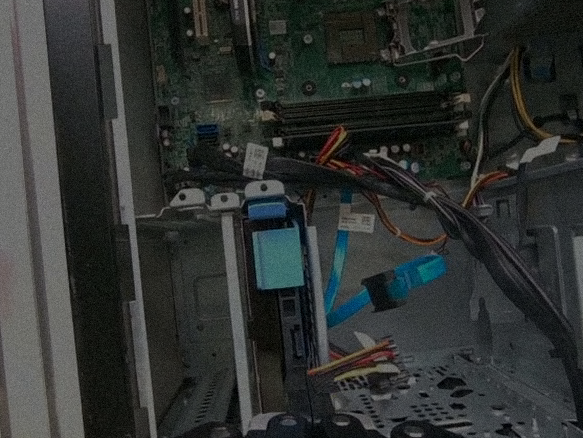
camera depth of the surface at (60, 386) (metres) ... 0.328
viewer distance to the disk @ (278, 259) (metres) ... 0.184
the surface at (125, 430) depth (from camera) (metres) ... 0.160
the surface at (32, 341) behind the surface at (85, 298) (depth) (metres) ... 0.167
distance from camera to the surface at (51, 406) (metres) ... 0.327
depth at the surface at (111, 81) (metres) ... 0.173
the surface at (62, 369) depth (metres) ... 0.329
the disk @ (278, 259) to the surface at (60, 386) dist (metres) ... 0.263
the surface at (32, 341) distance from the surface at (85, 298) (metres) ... 0.222
